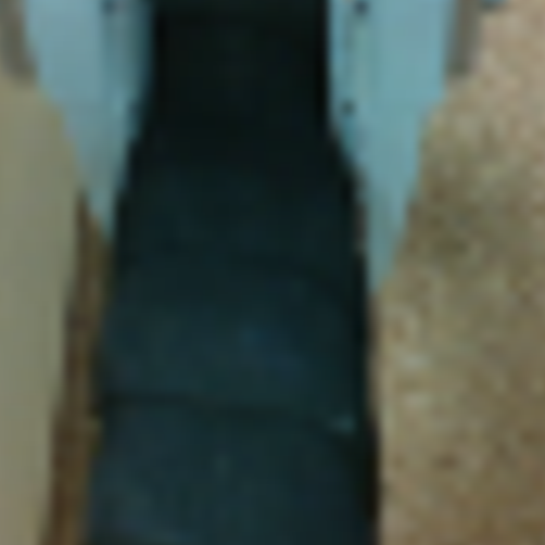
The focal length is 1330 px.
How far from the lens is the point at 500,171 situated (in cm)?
34.7

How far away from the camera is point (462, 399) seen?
0.31m

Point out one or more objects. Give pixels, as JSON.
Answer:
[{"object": "dark strip", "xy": [221, 386]}]

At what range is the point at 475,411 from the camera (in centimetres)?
31.1

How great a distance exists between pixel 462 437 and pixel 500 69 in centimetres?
11.1

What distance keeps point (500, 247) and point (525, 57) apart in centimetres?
6.3

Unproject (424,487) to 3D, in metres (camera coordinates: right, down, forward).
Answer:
(0.034, 0.049, 0.303)

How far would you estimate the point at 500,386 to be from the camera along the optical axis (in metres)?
0.31

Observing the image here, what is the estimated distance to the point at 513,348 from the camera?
319 millimetres

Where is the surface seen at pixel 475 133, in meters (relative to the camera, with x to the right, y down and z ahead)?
(0.054, -0.037, 0.355)

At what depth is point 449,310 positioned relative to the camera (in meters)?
0.33

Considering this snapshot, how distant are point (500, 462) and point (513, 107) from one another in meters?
0.10

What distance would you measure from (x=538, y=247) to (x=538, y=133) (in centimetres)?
3.6

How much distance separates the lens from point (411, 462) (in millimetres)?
307

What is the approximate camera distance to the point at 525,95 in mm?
359
